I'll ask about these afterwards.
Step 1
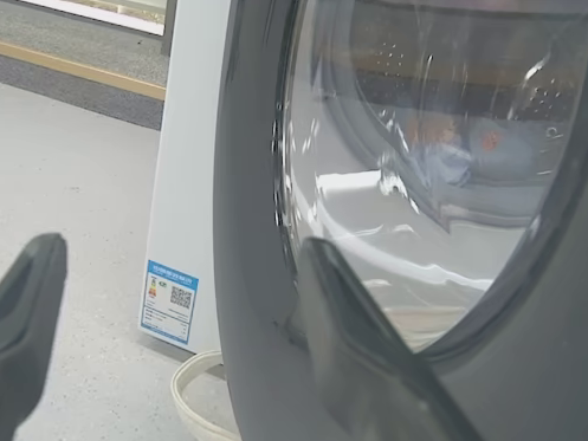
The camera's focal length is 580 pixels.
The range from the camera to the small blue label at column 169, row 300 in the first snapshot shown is 28.8in.
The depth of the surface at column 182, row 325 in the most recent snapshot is 29.4in.
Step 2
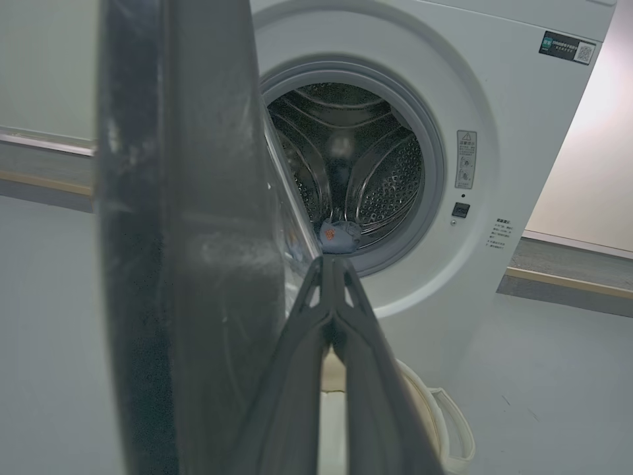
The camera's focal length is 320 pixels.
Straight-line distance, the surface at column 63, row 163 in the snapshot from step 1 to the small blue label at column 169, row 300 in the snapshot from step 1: 22.4in.
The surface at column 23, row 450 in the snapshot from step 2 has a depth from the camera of 22.5in.
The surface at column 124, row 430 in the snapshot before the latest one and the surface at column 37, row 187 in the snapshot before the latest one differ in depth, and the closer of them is the surface at column 124, row 430 in the snapshot before the latest one.
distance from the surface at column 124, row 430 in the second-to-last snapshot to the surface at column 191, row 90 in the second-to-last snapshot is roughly 15.8in
